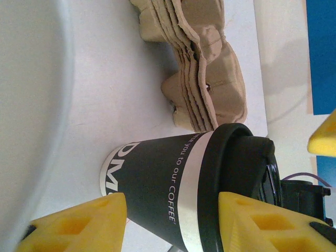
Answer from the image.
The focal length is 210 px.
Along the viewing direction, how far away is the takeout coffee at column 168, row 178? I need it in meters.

Roughly 0.119m from the viewpoint.

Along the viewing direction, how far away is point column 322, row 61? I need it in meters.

Roughly 0.575m from the viewpoint.

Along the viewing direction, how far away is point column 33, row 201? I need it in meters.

Roughly 0.134m from the viewpoint.

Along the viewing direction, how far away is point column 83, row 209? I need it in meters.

Roughly 0.074m from the viewpoint.

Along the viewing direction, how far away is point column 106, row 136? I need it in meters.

Roughly 0.181m from the viewpoint.

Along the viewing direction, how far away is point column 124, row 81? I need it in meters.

Roughly 0.201m from the viewpoint.

